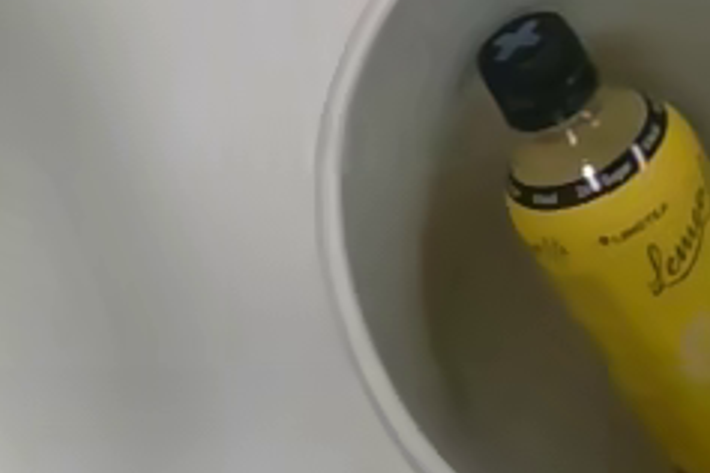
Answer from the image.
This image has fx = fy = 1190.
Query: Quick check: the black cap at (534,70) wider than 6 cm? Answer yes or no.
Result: No.
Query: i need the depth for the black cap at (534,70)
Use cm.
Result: 34.6
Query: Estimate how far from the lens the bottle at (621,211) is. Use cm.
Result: 34.9
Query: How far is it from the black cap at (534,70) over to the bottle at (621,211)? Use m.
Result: 0.049
